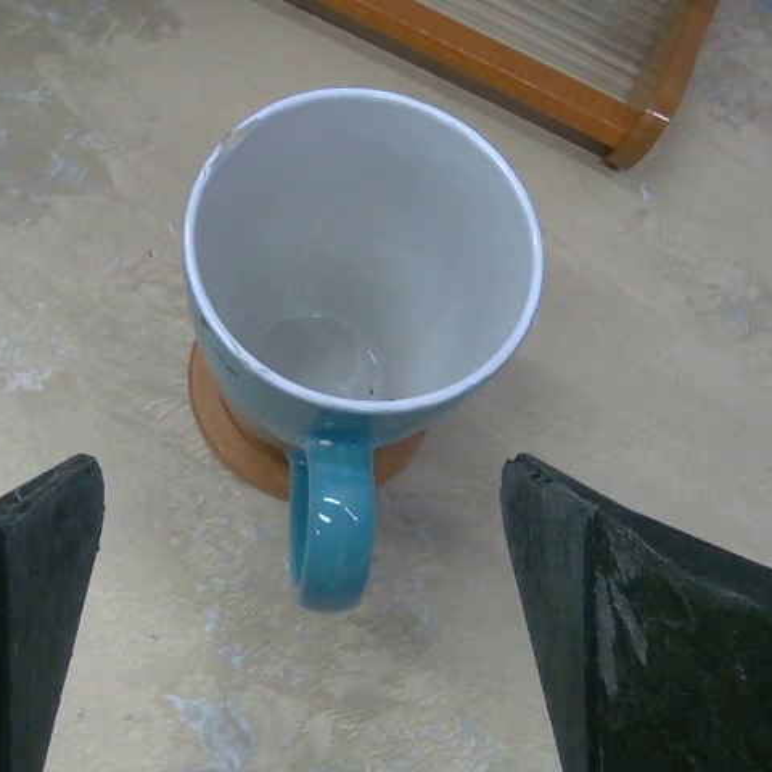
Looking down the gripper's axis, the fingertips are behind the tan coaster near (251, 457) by 54 millimeters.
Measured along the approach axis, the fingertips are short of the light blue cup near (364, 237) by 87 millimeters.
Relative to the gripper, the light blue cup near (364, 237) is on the right.
